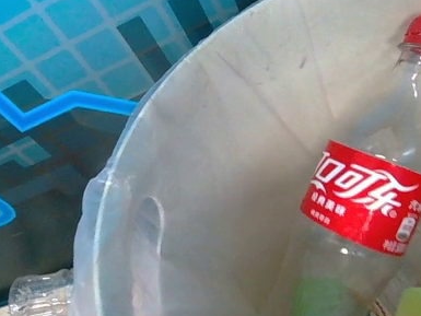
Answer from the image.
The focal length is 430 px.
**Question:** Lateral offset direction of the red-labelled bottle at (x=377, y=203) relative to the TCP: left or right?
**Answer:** right

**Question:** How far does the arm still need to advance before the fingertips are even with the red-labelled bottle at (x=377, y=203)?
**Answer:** 4.5 in

